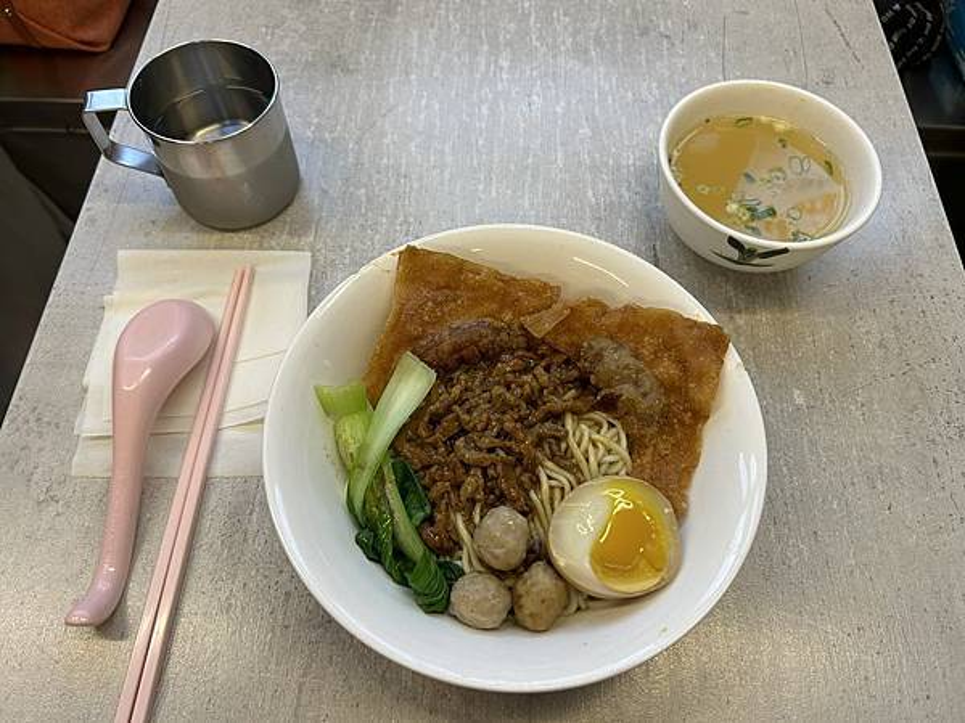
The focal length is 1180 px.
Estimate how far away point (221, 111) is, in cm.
61.7
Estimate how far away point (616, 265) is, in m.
0.515
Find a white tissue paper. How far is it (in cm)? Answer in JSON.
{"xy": [248, 370], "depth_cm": 56.7}
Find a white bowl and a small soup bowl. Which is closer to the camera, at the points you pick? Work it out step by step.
White bowl: pixel (510, 645), depth: about 45.3 cm
Small soup bowl: pixel (795, 114), depth: about 59.5 cm
Depths: 45.3 < 59.5
Closer to the camera: white bowl
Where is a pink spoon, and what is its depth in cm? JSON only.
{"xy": [132, 423], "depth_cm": 53.1}
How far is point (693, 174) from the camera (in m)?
0.581
